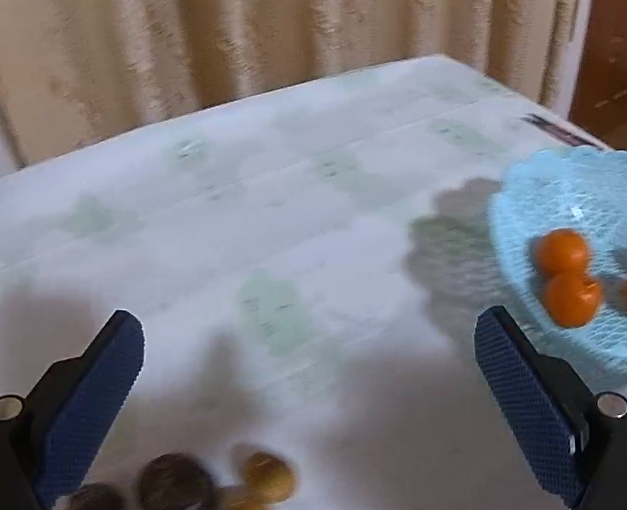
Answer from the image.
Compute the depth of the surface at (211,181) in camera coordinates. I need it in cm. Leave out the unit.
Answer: 39.2
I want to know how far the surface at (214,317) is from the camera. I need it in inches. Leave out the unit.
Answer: 11.5
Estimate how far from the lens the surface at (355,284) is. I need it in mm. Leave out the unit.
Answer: 306
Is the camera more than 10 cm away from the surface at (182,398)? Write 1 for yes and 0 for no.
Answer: 1
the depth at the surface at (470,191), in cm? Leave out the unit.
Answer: 36.7
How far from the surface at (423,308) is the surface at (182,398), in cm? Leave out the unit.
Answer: 16.1
